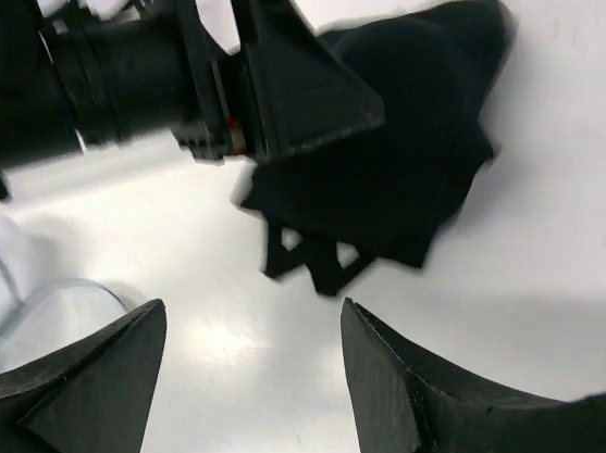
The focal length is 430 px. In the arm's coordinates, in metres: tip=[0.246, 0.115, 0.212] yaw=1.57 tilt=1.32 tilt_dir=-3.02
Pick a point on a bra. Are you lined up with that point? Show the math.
Bra: pixel (399, 152)
Spot straight below the gripper: (376, 385)
Error right in the image ≈ 0.046 m
Error up in the image ≈ 0.144 m
Image right, in the arm's axes = (cos(yaw), sin(yaw)) = (cos(1.57), sin(1.57)) = (0.001, 1.000)
Image up, in the arm's axes = (-sin(yaw), cos(yaw)) = (-1.000, 0.001)
Move = error right × image right + error up × image up = 0.046 × (0.001, 1.000) + 0.144 × (-1.000, 0.001) = (-0.144, 0.046) m
New position = tip + move = (0.246, 0.115) + (-0.144, 0.046) = (0.102, 0.161) m
Length of the move = √((-0.144)² + 0.046²) = 0.151 m
Lined up (within 0.02 m)? 0.151 ≥ 0.02, so no
